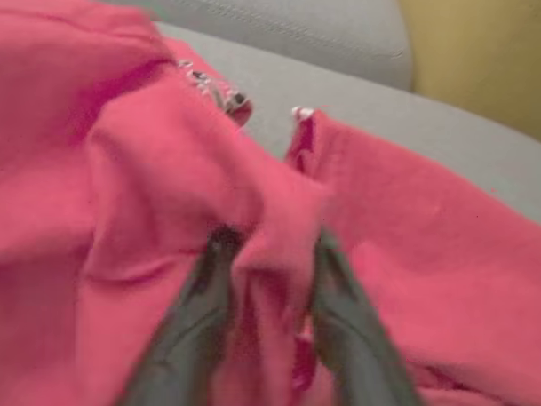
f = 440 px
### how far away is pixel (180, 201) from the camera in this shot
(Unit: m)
It's roughly 0.096 m from the lens.

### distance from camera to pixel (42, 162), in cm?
The camera is 10.3 cm from pixel (42, 162).

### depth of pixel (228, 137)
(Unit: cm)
The depth is 9.7 cm.

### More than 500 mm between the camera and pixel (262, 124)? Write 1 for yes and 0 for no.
0

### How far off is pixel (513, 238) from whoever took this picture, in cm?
Maybe 18.9 cm.

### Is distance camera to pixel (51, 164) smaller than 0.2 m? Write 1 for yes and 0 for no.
1

